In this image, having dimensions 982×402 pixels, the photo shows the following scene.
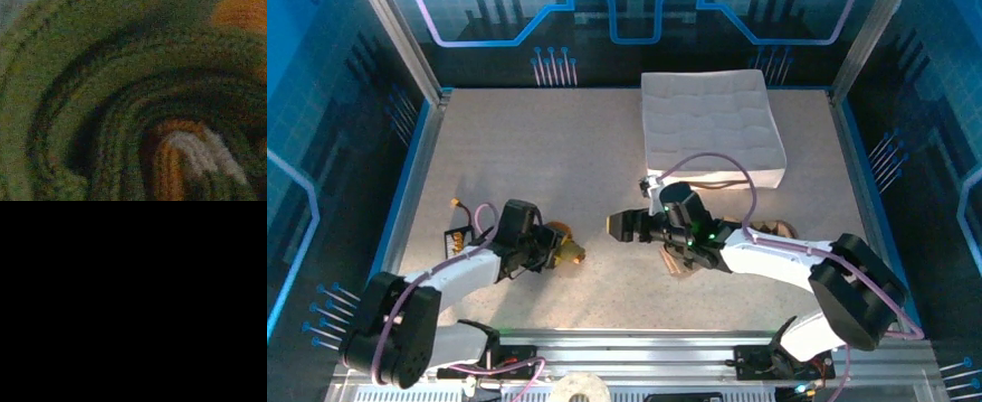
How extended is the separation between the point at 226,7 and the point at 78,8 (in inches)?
1.25

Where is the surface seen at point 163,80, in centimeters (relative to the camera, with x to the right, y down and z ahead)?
(0.5, -0.4, 6.8)

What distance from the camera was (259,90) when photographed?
0.069 metres

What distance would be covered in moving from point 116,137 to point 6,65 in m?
0.021

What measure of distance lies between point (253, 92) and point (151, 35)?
0.022 meters

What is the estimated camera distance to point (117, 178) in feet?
0.207

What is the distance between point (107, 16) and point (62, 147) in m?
0.022

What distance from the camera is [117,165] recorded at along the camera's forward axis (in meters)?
0.064

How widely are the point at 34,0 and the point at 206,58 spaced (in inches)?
1.17

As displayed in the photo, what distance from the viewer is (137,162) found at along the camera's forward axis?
6.6 centimetres

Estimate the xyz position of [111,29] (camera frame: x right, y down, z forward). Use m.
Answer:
(-0.003, -0.011, 0.062)

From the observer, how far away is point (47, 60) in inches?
2.31

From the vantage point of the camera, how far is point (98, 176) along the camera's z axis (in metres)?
0.063

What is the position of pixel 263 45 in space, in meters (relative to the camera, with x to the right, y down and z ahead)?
(0.022, -0.009, 0.064)

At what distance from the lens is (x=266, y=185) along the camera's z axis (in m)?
0.068

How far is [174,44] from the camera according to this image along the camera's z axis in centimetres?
6.4

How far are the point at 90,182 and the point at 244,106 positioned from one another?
0.031 meters

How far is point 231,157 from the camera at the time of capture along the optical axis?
67 mm
